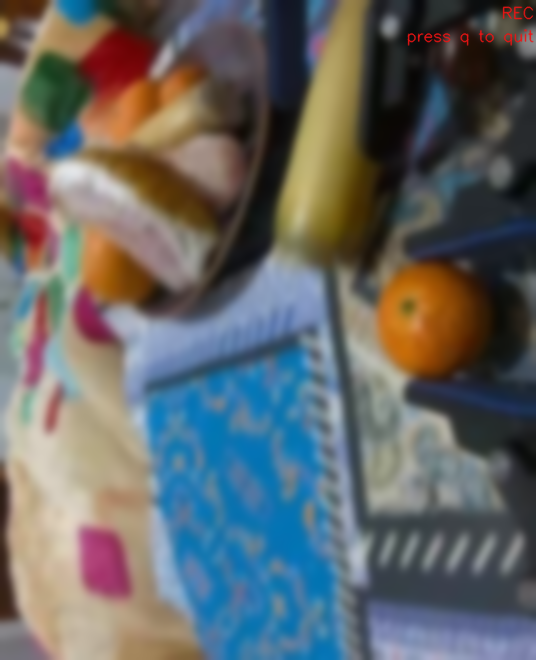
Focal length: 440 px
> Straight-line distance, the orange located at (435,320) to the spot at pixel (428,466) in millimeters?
Approx. 61 millimetres.
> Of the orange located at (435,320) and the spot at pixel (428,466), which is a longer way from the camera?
The spot at pixel (428,466).
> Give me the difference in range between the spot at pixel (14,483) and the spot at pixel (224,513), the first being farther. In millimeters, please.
Approx. 551 millimetres.
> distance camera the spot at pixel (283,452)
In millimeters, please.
Approx. 195 millimetres.
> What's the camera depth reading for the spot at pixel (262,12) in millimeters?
Approx. 145 millimetres.
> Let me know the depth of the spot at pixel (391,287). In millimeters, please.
Approx. 117 millimetres.
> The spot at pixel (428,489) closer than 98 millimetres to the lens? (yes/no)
No.
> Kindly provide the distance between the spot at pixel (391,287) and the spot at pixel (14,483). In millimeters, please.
Approx. 943 millimetres.
